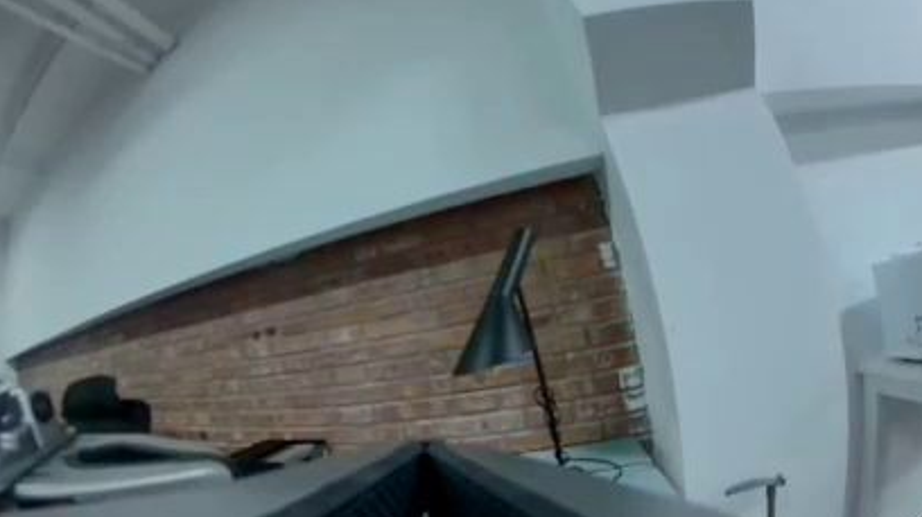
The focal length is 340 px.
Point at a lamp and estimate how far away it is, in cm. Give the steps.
Position in the image: (502, 339)
Edge pixels: (459, 358), (537, 346)
Size in the image = √((537 − 459)² + (358 − 346)²) = 79 px
Physical size ≈ 13.3 cm
Depth = focal length × physical size ÷ size in the image = 340 × 13.3 ÷ 79 = 57.2 cm
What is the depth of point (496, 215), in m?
0.859
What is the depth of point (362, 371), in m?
0.918
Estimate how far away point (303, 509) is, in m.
0.063
